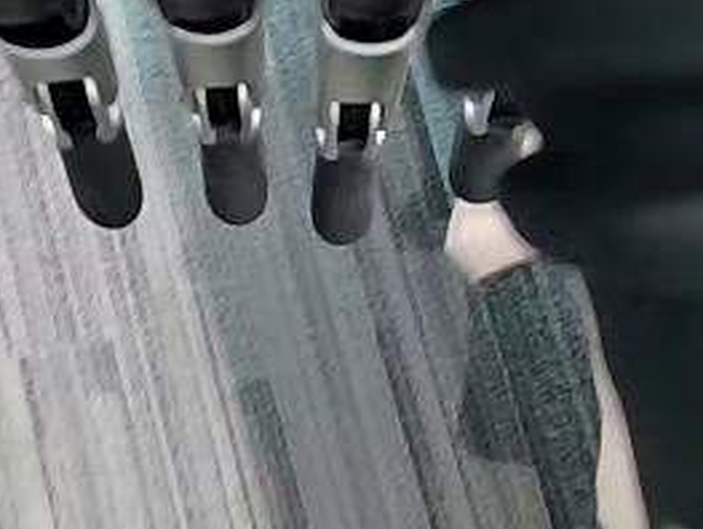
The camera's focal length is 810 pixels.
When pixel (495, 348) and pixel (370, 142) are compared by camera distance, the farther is pixel (495, 348).
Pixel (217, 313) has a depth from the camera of 557 millimeters.
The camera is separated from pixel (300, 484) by 546 millimeters.
